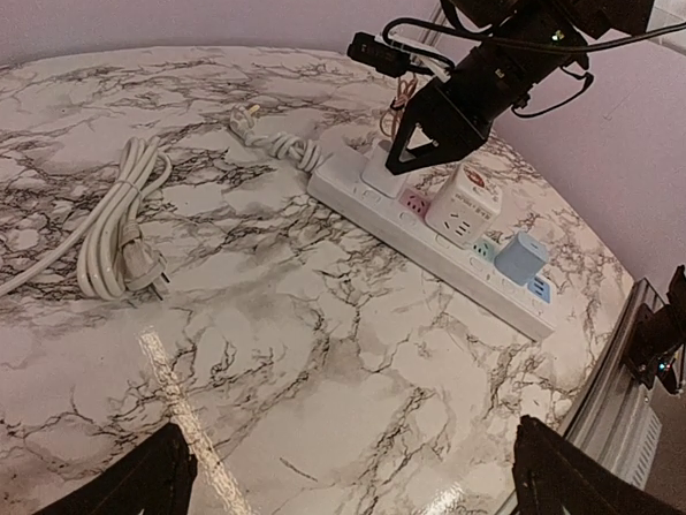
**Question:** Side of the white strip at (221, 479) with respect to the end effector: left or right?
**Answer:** Left, judging by the image.

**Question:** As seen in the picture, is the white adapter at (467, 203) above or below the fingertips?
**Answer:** The white adapter at (467, 203) appears above the fingertips in the picture.

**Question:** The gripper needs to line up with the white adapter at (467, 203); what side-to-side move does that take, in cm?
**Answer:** 11.2 centimeters to the right to line up with the white adapter at (467, 203).

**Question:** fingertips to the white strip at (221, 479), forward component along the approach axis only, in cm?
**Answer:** Something like 5.8 centimeters.

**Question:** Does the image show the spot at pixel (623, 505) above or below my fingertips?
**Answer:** In the image, the spot at pixel (623, 505) is below the fingertips.

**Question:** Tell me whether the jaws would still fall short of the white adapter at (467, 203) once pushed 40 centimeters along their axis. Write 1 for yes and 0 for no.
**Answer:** 0

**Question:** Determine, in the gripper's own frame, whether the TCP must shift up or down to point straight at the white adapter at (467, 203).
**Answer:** To aim directly at the white adapter at (467, 203), the end effector must shift, in its own frame, down.

